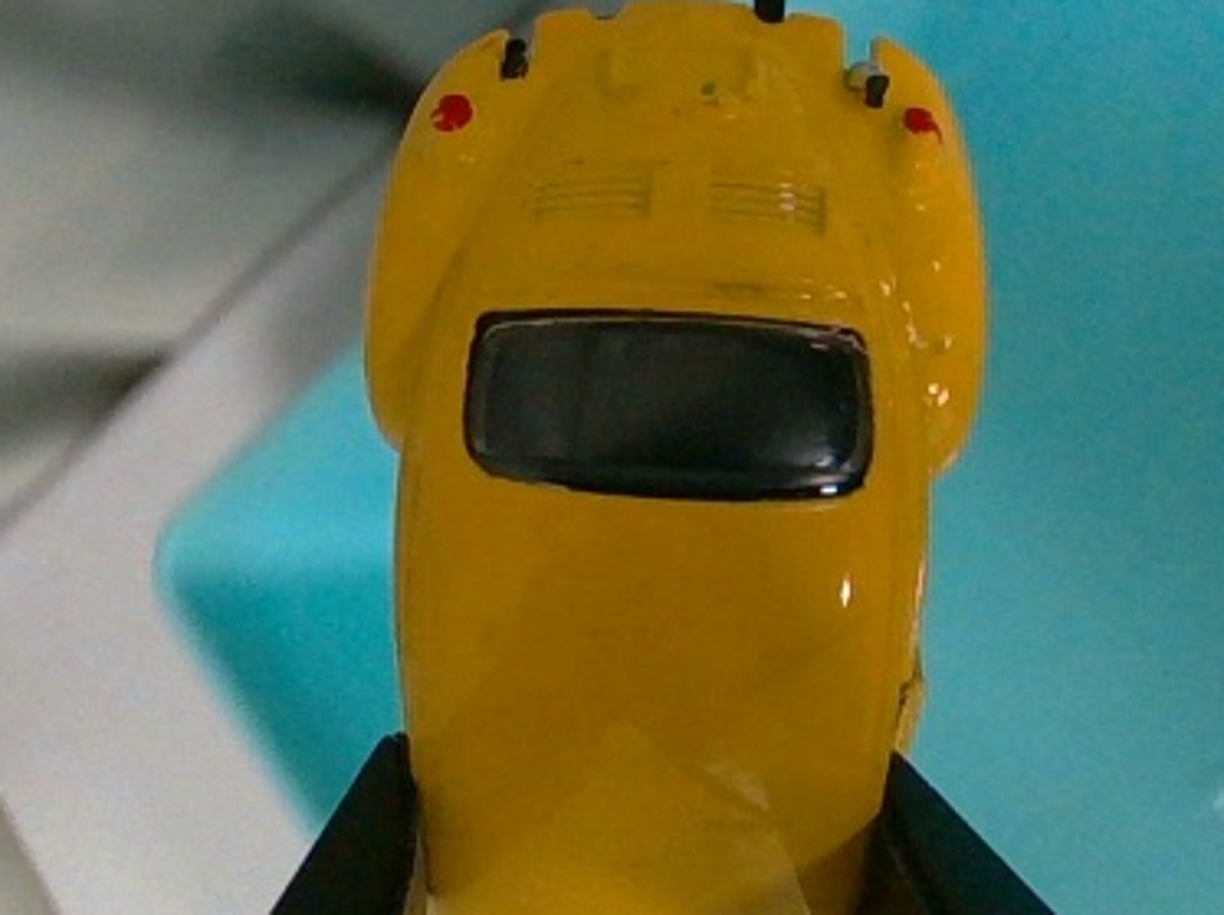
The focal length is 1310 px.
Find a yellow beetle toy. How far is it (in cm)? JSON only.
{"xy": [661, 562], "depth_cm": 8.6}
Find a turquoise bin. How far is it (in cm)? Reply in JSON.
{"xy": [1219, 427], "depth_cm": 26.3}
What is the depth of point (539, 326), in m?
0.087
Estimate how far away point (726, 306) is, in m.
0.085
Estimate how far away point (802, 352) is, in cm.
8.5
